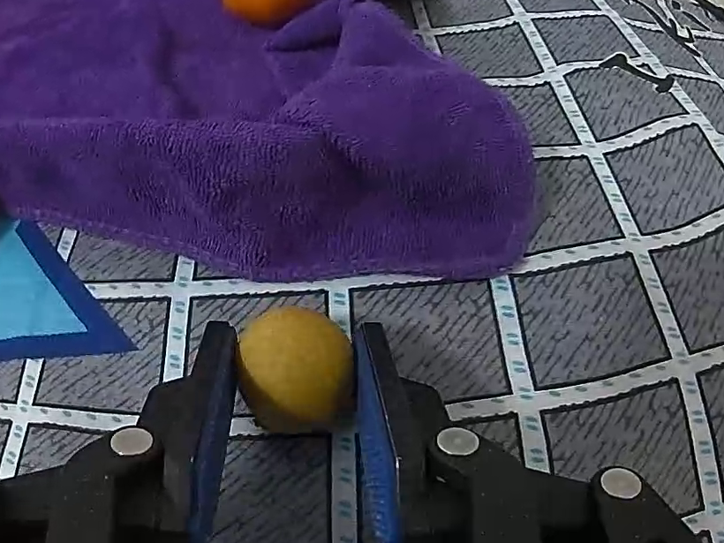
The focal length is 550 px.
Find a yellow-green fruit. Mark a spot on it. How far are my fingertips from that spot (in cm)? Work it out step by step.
Where the fingertips would meet: at (298, 349), depth ≈ 12.9 cm
Yellow-green fruit: at (295, 358), depth ≈ 10.5 cm
Forward = object depth − fingertip depth = 10.5 − 12.9 = -2.4 cm
Right of the fingertips ≈ -0.1 cm
Down from the fingertips ≈ -0.5 cm
Straight-line distance = √(forward² + right² + down²) = √((-2.4)² + (-0.1)² + (-0.5)²) = 2.5 cm
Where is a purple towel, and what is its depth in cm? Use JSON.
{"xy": [99, 94], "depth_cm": 20.9}
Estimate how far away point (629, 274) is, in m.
0.126
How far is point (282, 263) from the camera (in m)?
0.143
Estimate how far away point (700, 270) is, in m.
0.119
